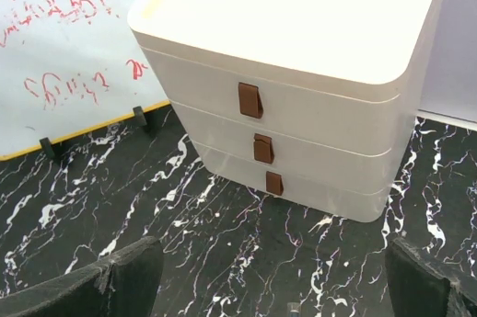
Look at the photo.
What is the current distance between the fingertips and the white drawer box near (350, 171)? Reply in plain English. Distance from the fingertips to the white drawer box near (350, 171): 0.292 metres.
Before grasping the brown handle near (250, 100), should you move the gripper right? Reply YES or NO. NO.
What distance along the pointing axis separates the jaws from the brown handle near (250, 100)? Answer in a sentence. In the gripper's forward direction, the gap from the tips to the brown handle near (250, 100) measures 0.234 metres.
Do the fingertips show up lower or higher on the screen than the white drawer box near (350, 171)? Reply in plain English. In the image, the fingertips appear lower than the white drawer box near (350, 171).
